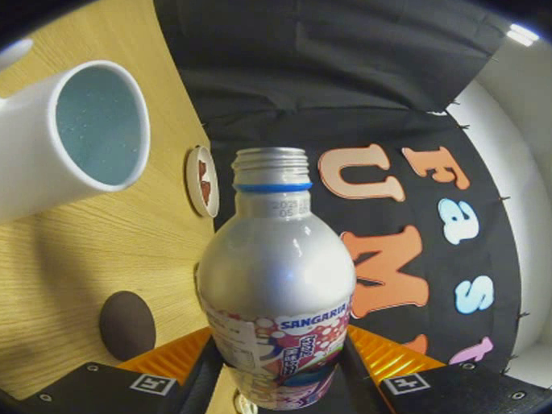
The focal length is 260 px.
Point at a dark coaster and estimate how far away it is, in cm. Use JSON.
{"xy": [125, 318], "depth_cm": 24.3}
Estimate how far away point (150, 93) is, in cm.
32.8
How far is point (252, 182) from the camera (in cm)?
9.1
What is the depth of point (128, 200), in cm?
27.7
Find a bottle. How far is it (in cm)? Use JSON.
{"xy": [276, 278], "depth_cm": 8.7}
